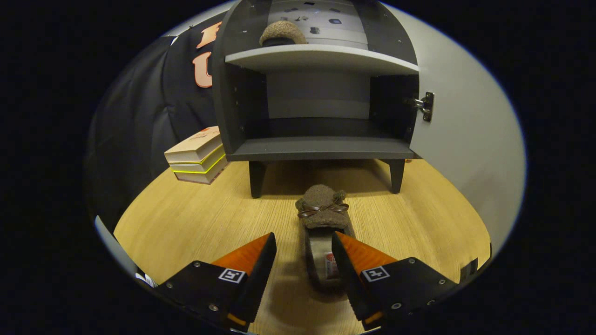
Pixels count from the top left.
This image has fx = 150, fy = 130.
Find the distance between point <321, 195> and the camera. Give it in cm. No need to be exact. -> About 21 cm
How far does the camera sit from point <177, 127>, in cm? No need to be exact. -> About 68 cm
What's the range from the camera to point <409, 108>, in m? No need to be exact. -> About 0.21 m
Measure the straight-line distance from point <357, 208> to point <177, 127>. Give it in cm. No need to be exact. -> About 107 cm
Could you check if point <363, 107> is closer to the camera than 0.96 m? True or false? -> True
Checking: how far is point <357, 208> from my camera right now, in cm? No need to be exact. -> About 27 cm
